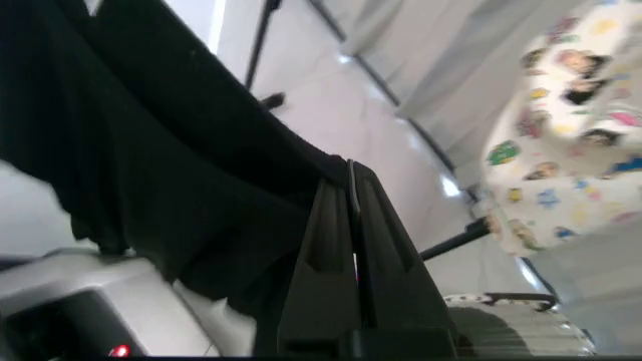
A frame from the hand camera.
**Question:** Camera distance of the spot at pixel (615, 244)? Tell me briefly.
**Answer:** Maybe 1.07 metres.

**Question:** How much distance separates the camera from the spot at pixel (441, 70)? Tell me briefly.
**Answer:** Maybe 1.27 metres.

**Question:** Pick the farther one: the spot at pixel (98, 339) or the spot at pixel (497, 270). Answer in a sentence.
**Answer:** The spot at pixel (497, 270) is deeper.

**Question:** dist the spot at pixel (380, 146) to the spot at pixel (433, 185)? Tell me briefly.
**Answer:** approx 0.27 metres

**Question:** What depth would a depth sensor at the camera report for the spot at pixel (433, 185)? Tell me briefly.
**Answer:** Depth: 1.35 metres.

